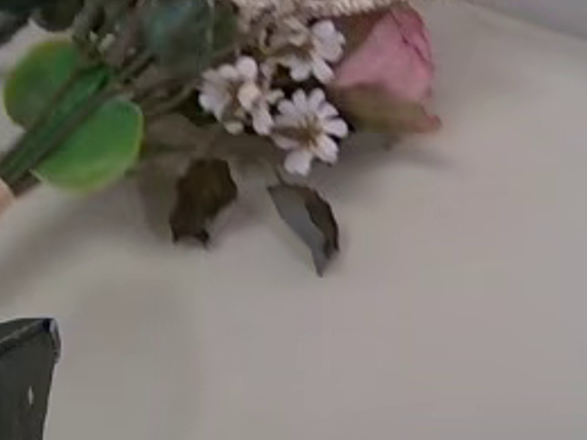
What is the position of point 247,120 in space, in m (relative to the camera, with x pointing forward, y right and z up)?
(0.235, -0.012, 0.026)

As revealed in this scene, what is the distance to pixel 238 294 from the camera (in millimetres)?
223

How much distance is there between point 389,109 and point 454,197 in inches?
1.37

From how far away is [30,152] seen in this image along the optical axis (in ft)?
0.66

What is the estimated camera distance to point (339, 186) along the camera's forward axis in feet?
0.83

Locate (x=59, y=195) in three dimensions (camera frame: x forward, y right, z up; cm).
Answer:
(23.1, -6.1, 0.6)

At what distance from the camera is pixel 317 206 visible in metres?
0.23

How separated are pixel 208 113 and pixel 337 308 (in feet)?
0.20

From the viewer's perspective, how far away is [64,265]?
8.55 inches

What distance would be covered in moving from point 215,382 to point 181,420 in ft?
0.04

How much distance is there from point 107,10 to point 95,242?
5.8 cm

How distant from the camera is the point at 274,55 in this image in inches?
8.90

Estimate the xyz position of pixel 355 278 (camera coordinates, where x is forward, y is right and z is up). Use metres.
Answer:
(0.234, 0.016, -0.015)

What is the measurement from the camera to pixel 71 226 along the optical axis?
22.6 cm

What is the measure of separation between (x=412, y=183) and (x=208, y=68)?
0.08m

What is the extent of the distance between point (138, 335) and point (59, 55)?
0.229 ft

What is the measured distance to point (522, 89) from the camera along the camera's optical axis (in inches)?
11.76

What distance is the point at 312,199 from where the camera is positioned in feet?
0.77
